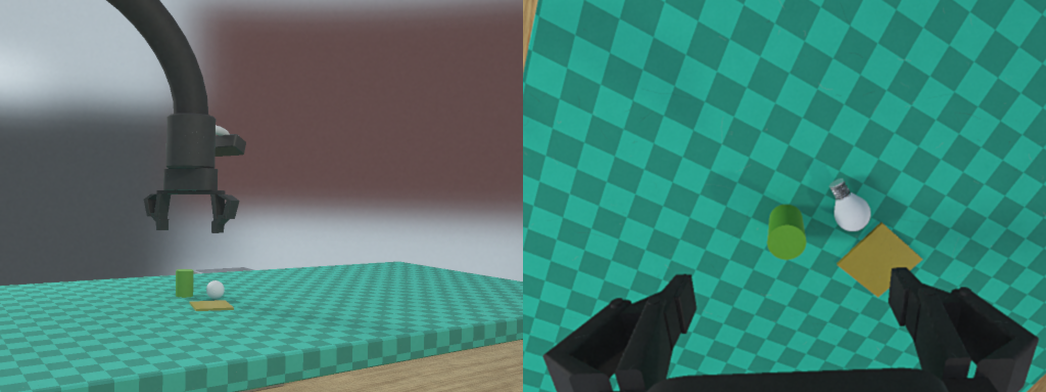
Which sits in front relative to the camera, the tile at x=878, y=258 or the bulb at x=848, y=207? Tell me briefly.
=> The bulb sits closer.
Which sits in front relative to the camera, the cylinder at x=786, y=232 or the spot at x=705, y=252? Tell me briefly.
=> The cylinder at x=786, y=232 sits closer.
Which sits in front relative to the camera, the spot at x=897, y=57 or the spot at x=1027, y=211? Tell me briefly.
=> The spot at x=897, y=57 sits closer.
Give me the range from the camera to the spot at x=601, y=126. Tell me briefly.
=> It's roughly 0.216 m from the lens.
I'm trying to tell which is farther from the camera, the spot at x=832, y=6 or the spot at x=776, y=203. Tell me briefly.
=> The spot at x=776, y=203 is the more distant one.
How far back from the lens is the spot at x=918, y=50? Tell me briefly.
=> The camera is 0.200 m from the spot at x=918, y=50.
